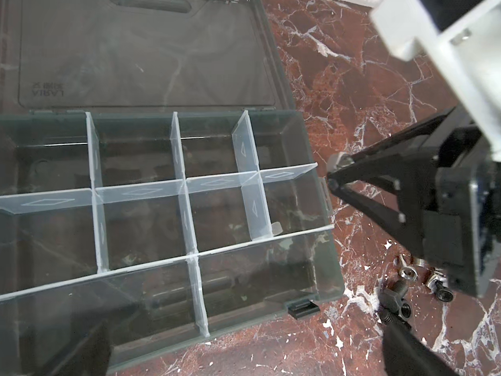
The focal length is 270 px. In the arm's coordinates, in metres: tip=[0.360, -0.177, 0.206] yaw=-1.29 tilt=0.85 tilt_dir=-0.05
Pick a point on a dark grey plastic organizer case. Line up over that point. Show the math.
Dark grey plastic organizer case: pixel (154, 217)
Where the gripper would land: (177, 304)
Gap right in the image ≈ -0.029 m
Gap up in the image ≈ 0.078 m
Image right, in the arm's axes = (cos(yaw), sin(yaw)) = (cos(-1.29), sin(-1.29)) = (0.277, -0.961)
Image up, in the arm's axes = (-sin(yaw), cos(yaw)) = (0.961, 0.277)
Move = gap right × image right + gap up × image up = -0.029 × (0.277, -0.961) + 0.078 × (0.961, 0.277) = (0.067, 0.049) m
Goal = tip + move = (0.360, -0.177) + (0.067, 0.049) = (0.427, -0.128) m
Length of the move = √(0.067² + 0.049²) = 0.083 m
Lined up already (within 0.02 m)? 0.083 ≥ 0.02, so no
